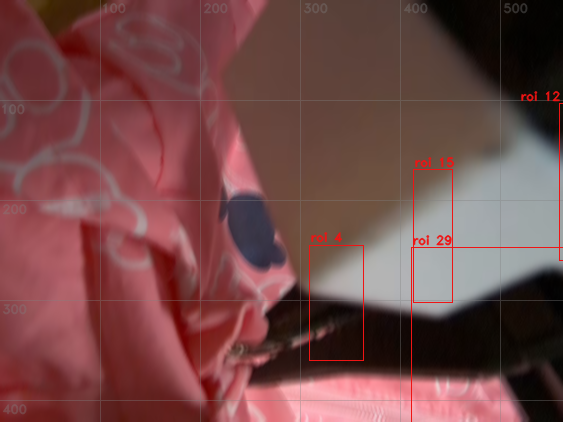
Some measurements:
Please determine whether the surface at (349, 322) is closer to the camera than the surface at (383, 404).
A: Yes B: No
A
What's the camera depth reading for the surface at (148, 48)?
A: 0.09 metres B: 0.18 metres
B
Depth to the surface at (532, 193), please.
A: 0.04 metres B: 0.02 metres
A
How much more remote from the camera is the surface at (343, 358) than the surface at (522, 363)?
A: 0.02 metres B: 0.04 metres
A
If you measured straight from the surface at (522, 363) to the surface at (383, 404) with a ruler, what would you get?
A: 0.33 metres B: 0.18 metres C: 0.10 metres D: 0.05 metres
B
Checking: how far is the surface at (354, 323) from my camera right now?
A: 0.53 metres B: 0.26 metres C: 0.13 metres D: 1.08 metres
C
